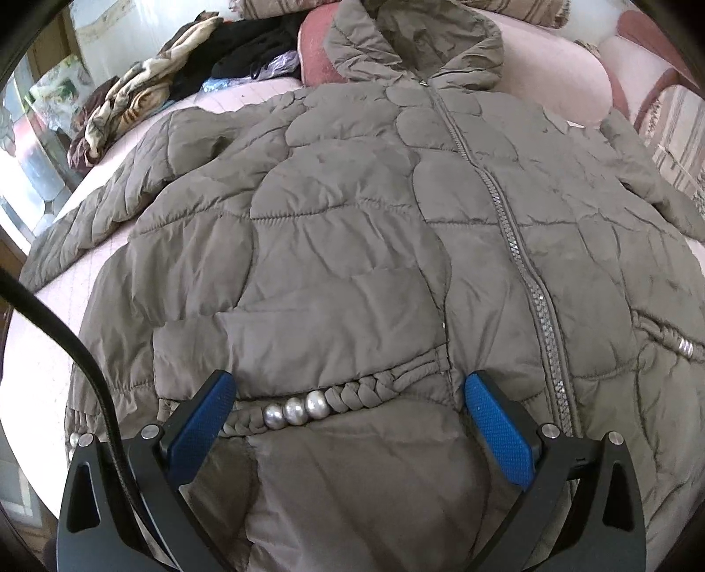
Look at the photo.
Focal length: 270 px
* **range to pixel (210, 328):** 4 inches.
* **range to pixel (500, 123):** 9 inches.
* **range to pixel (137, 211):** 8 inches.
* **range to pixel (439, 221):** 5 inches.
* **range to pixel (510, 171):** 7 inches.
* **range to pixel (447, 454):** 3 inches.
